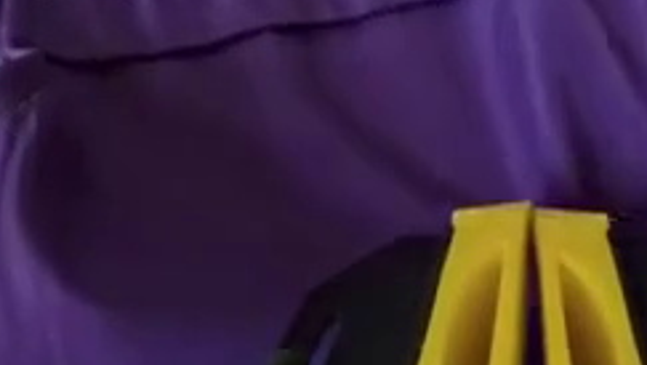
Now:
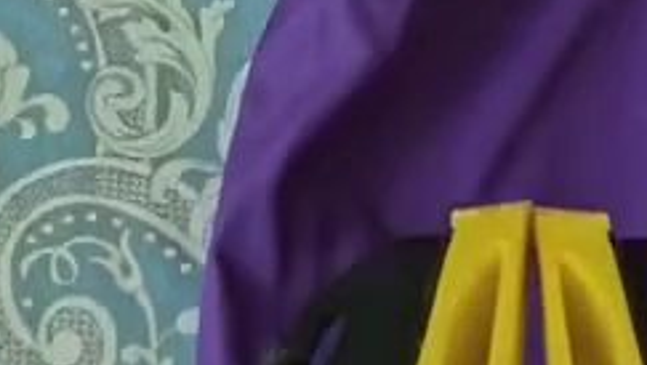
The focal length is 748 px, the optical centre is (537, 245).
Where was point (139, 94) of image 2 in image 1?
out of view
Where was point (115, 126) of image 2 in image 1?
out of view
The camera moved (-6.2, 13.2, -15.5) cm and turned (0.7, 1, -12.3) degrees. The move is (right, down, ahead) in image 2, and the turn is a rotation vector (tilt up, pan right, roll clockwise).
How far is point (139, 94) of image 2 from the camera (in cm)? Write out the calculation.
Match in image 1: out of view, so can't triangulate
Depth ≈ 21.9 cm
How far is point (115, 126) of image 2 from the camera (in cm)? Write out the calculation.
Match in image 1: out of view, so can't triangulate
Depth ≈ 21.3 cm
